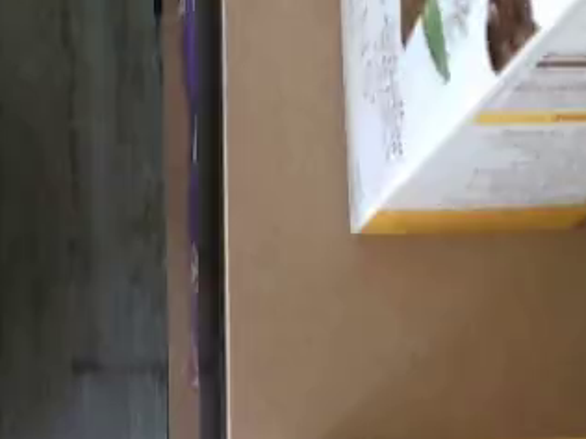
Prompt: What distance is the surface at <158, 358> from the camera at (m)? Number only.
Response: 0.975

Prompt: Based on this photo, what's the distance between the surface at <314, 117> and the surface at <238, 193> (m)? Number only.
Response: 0.026

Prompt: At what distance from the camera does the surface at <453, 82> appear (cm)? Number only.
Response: 17.7

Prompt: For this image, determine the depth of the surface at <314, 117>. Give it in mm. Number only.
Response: 273

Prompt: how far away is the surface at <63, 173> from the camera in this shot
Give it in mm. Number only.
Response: 1001

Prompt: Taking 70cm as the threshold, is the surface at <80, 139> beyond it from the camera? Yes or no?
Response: yes

